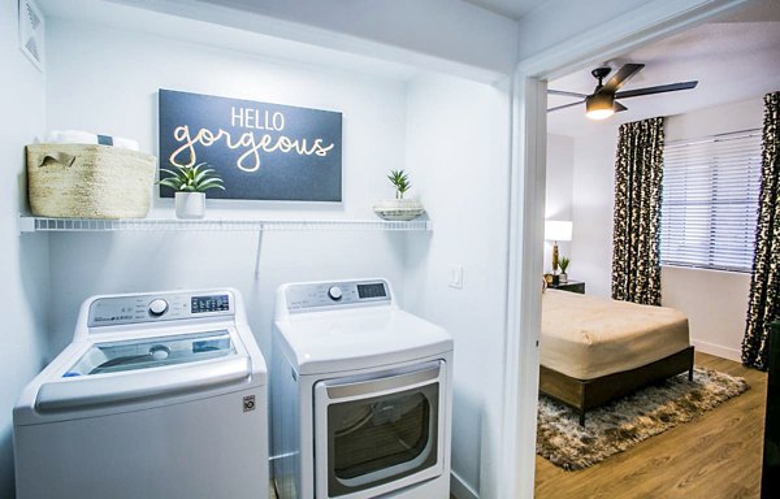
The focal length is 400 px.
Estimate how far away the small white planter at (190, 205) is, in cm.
170.1
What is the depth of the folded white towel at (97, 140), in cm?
144.6
